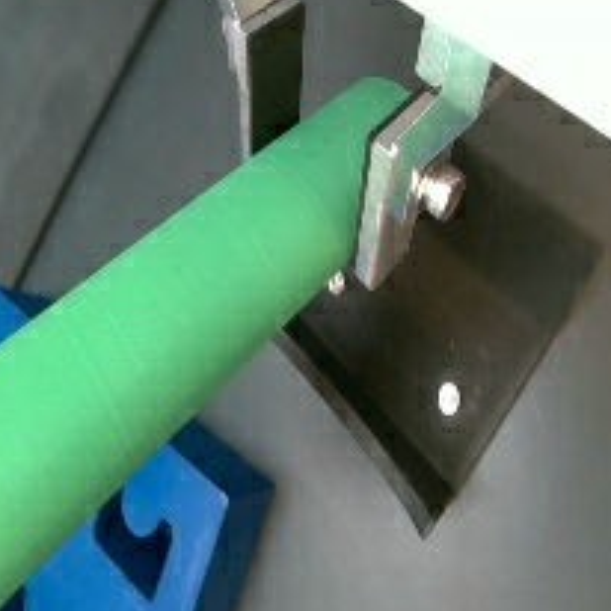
- depth reading for the spot at pixel <283, 360>: 28cm
- lens-to-spot at pixel <81, 206> distance: 37cm
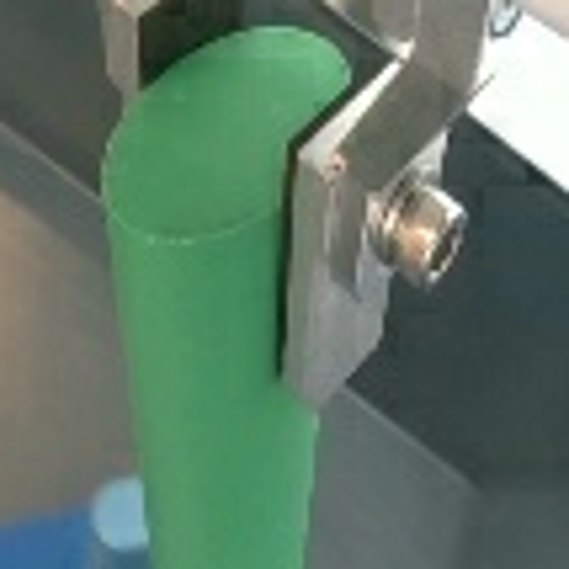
- depth reading for the spot at pixel <87, 364>: 48cm
- lens-to-spot at pixel <93, 82> distance: 49cm
